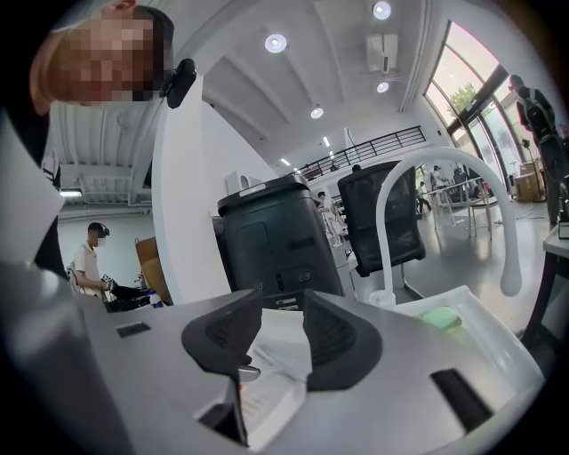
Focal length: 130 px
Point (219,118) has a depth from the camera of 7.3 ft.
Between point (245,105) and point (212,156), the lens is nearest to point (212,156).
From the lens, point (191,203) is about 1.9 ft away.
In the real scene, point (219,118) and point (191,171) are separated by 8.9 ft, point to point.
